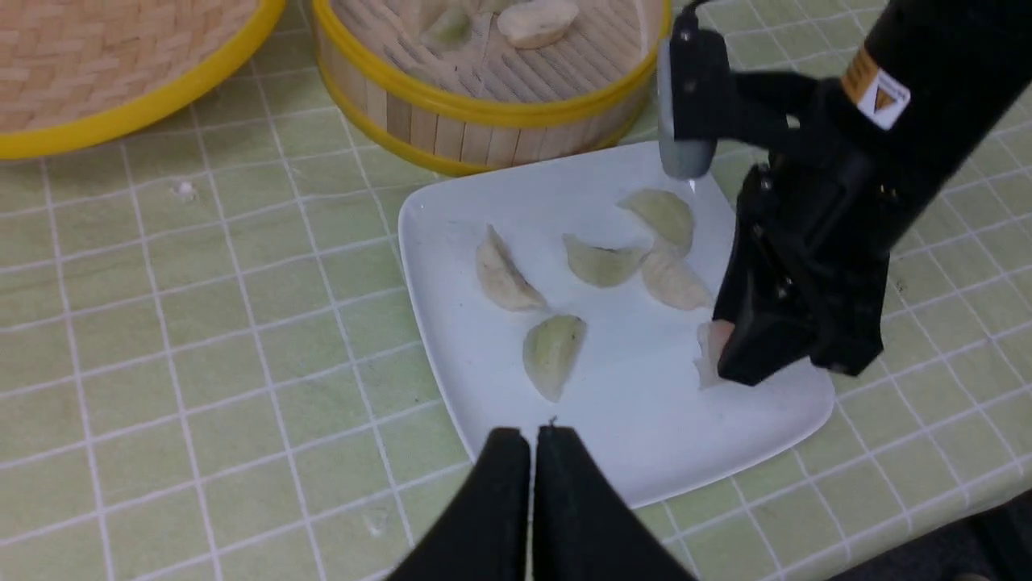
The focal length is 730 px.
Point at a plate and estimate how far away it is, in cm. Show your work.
Location: (451, 267)
Endpoints: (557, 160), (673, 495)
Apparent span = sqrt((673 - 557)**2 + (495 - 160)**2) = 355 px
Real span ~ 23.3 cm
Distance = focal length * real span / apparent span = 730 * 23.3 / 355 = 47.9 cm
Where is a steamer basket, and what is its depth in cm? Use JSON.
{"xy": [483, 104], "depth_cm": 45.5}
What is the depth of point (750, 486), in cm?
43.2
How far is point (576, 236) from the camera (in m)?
0.49
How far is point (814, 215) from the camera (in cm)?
30.8
